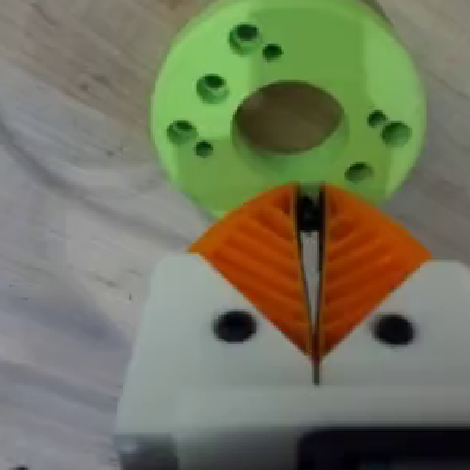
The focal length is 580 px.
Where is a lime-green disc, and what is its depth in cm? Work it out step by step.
Pixel: (284, 30)
Edges: (151, 106), (420, 83)
Apparent span = sqrt((420 - 151)^2 + (106 - 83)^2) = 270 px
Actual span ≈ 8.3 cm
Distance = focal length * actual span / apparent span = 580 * 8.3 / 270 = 17.8 cm
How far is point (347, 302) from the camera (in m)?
0.16
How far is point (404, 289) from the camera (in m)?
0.16
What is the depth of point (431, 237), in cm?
24.0
